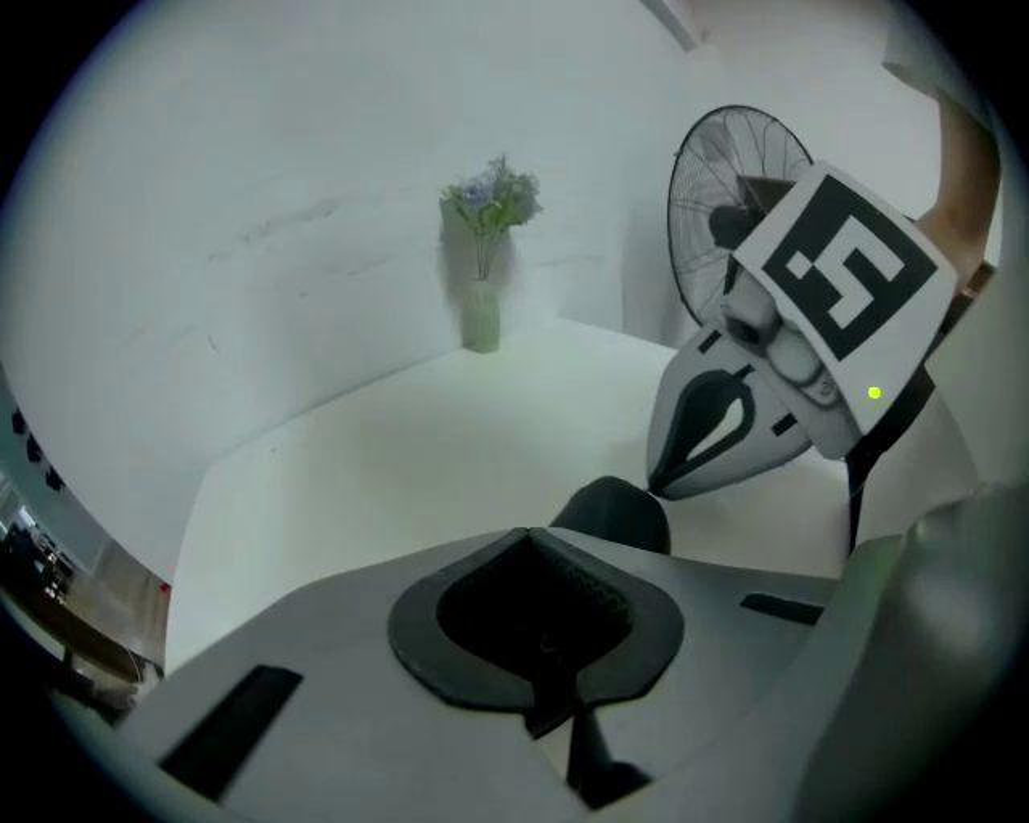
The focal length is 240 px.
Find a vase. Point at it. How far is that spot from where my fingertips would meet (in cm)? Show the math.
Where the fingertips would meet: pixel (535, 521), depth ≈ 11.0 cm
Vase: pixel (479, 312), depth ≈ 38.0 cm
Ahead = object depth − fingertip depth = 38.0 − 11.0 = 27.0 cm
Right of the fingertips ≈ -7.2 cm
Down from the fingertips ≈ -21.2 cm
Straight-line distance = √(ahead² + right² + down²) = √(27.0² + (-7.2)² + (-21.2)²) = 35.1 cm
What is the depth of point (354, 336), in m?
0.34
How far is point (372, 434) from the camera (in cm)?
26.9
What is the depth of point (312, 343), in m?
0.30
